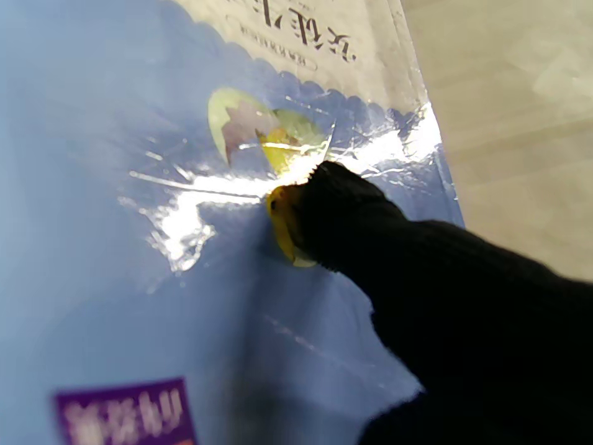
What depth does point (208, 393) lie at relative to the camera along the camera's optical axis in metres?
0.088

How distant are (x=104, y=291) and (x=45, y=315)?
0.039 ft

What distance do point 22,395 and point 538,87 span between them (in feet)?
2.119

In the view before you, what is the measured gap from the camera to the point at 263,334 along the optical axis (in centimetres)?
10.4

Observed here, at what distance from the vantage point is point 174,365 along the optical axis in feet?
0.277

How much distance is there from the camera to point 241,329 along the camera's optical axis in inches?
3.92

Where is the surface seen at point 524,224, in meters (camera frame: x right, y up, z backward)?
(0.312, -0.003, -0.467)

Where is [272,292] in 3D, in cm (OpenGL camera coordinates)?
(-0.8, -2.2, -10.9)

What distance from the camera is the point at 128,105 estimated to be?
9.7 cm

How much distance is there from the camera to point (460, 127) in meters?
0.519

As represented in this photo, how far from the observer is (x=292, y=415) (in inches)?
4.08

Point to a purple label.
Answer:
[125, 411]

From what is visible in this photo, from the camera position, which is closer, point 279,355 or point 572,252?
point 279,355

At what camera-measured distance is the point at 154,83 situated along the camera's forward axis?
105 mm

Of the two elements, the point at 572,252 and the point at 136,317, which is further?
the point at 572,252

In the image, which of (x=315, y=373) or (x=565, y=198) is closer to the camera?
(x=315, y=373)

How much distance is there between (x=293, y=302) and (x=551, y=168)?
0.517 m
